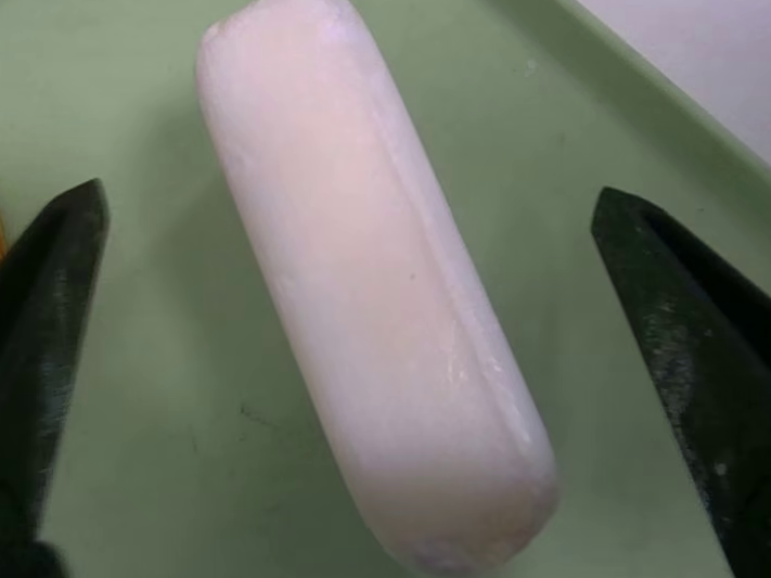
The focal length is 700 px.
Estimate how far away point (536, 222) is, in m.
0.150
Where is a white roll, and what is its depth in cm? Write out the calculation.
Pixel: (399, 345)
Edges: (251, 4), (492, 566)
Apparent size = sqrt((492 - 251)^2 + (566 - 4)^2) = 611 px
Actual size ≈ 8.2 cm
Distance from the camera = focal length * actual size / apparent size = 700 * 8.2 / 611 = 9.4 cm
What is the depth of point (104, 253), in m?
0.158
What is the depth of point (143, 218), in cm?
15.9
